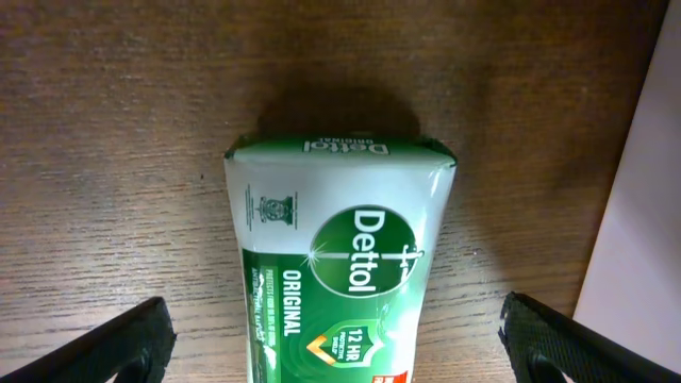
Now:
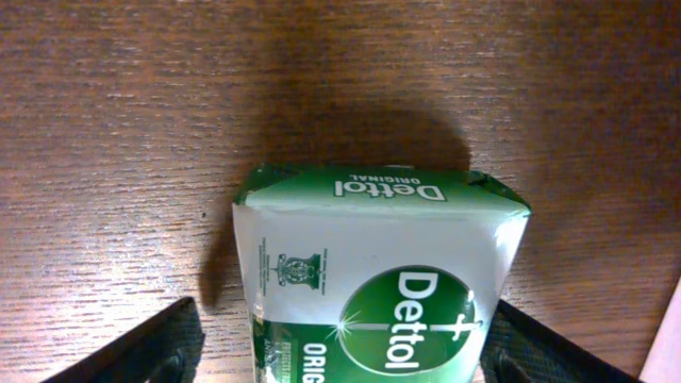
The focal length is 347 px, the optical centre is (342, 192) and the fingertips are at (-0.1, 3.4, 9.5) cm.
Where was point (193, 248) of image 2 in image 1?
[193, 206]
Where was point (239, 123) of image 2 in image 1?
[229, 100]
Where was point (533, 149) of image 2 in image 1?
[471, 117]
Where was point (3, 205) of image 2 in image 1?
[35, 171]
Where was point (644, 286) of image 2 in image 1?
[573, 234]
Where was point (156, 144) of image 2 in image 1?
[161, 117]
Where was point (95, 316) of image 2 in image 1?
[112, 267]
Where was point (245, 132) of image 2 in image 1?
[233, 107]
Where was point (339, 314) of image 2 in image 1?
[309, 245]
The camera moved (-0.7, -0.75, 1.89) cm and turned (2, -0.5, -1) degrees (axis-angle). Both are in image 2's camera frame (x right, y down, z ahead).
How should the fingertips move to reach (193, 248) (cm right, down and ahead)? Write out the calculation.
Same point in image 1: (193, 206)
Lens distortion: small
Corrected for the turn = (193, 206) rotated by (-2, 0.5, 1) degrees = (196, 216)
Parallax in y = 216 - 248 = -32 px
Pixels from centre = 216 - 192 = 24 px
Depth = (focal length × move down - pixels from centre × move ahead) / parallax = (347 × (-0.75) - 24 × 1.89) / (-32) = (-260.25 - 45.36) / (-32) = -305.61 / (-32) = 9.6 cm
Right of the camera = (x - centre x) × depth / focal length = (193 - 342) × 9.6 / 347 = -4.1 cm
Down from the camera = (y - centre y) × depth / focal length = (248 - 192) × 9.6 / 347 = 1.5 cm
From the fingertips = (right, down, depth) - fingertips = (-4.1, 1.5, 9.6) - (-0.1, 3.4, 9.5) = (-4.0, -1.9, 0.1) cm
Between the fingers? maybe
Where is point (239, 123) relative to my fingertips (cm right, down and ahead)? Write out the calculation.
Same point in image 1: (229, 100)
Lens distortion: small
Corrected for the turn = (229, 100) rotated by (-2, 0.5, 1) degrees = (235, 111)
Parallax in y = 111 - 123 = -12 px
Pixels from centre = 111 - 192 = -81 px
Depth = (focal length × move down - pixels from centre × move ahead) / parallax = (347 × (-0.75) - (-81) × 1.89) / (-12) = (-260.25 - (-153.09)) / (-12) = -107.16 / (-12) = 8.9 cm
Right of the camera = (x - centre x) × depth / focal length = (239 - 342) × 8.9 / 347 = -2.6 cm
Down from the camera = (y - centre y) × depth / focal length = (123 - 192) × 8.9 / 347 = -1.8 cm
From the fingertips = (right, down, depth) - fingertips = (-2.6, -1.8, 8.9) - (-0.1, 3.4, 9.5) = (-2.5, -5.2, -0.6) cm
Between the fingers? no
